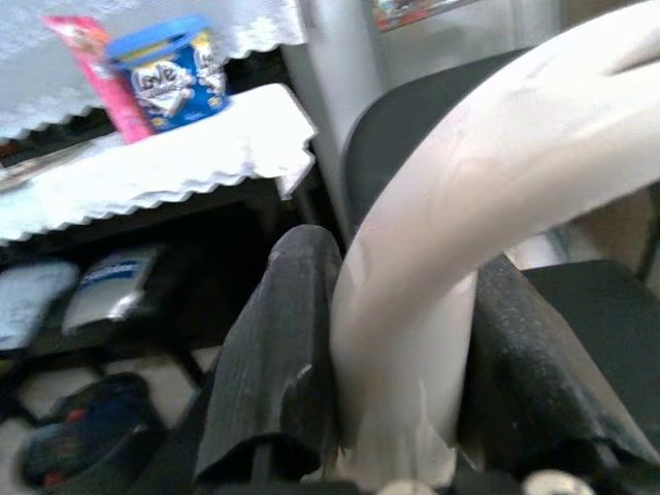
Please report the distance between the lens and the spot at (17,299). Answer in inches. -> Somewhere near 37.6 in.
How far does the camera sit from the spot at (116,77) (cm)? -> Close to 80.0 cm.
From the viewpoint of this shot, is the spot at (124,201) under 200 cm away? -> yes
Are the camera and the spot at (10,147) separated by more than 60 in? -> no
